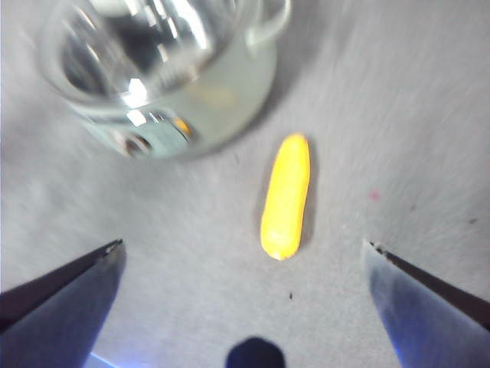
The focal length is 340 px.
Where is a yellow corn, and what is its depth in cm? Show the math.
Location: (281, 225)
Opposite edges: (267, 193), (305, 199)
Size in the image = sqrt((305 - 267)^2 + (199 - 193)^2) = 38 px
Real size ≈ 3.9 cm
Depth = focal length * real size / size in the image = 340 * 3.9 / 38 = 34.9 cm
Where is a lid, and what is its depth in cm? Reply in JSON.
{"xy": [125, 51], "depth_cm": 44.8}
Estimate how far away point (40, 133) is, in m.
0.504
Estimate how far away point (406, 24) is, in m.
0.417
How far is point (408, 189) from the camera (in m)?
0.352
